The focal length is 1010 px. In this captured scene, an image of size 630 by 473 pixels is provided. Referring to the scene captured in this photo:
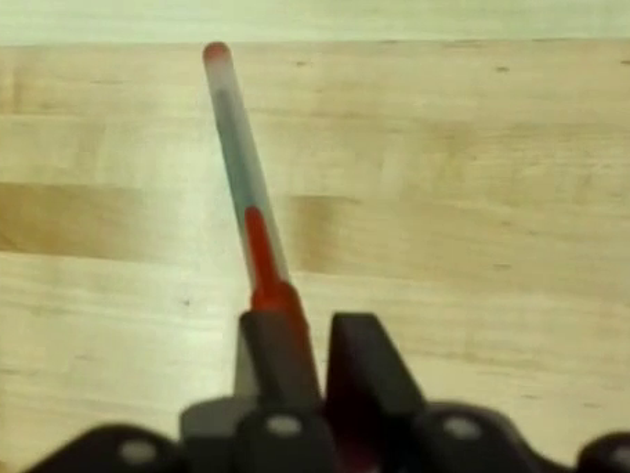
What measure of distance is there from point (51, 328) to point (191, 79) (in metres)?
0.11

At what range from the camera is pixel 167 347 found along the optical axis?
1.187ft

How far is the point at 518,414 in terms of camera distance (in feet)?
1.11

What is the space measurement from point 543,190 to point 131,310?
0.15 m

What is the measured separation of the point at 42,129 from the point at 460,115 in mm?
151

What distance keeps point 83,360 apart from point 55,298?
2.6 cm

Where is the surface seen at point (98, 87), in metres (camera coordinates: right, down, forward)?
(-0.080, -0.055, 0.370)

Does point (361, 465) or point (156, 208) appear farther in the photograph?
point (156, 208)

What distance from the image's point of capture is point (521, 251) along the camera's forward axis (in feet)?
1.12

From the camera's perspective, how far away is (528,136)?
34.3 cm

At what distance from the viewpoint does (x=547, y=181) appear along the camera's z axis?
1.120 feet

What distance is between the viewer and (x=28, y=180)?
0.37 metres

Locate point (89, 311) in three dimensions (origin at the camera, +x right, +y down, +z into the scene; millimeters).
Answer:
(-84, 28, 368)

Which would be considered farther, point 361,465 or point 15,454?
point 15,454

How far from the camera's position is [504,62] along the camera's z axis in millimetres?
345

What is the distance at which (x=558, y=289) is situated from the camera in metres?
0.34

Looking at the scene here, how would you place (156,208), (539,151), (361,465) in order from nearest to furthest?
(361,465)
(539,151)
(156,208)

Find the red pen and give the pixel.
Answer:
(250, 177)
